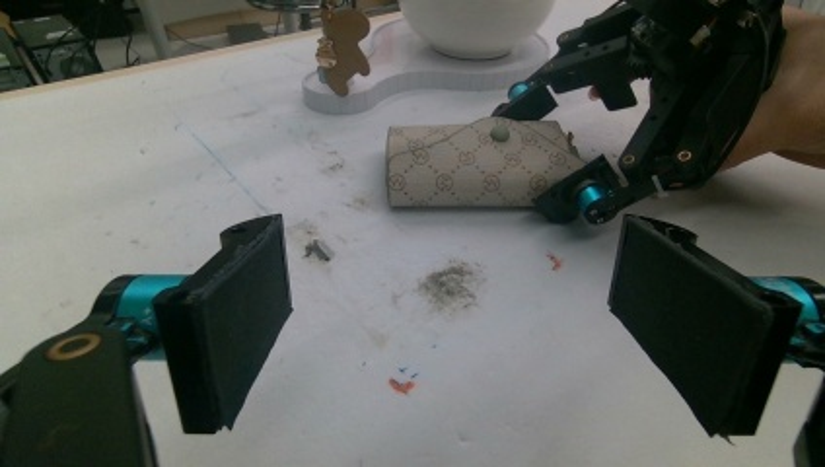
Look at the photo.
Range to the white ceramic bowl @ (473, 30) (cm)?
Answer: About 33.0 cm.
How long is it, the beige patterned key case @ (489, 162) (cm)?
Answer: Somewhere around 10.1 cm.
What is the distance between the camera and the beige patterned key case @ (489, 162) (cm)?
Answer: Depth: 21.8 cm.
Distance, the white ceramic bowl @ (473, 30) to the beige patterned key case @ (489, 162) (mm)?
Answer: It's about 167 mm.
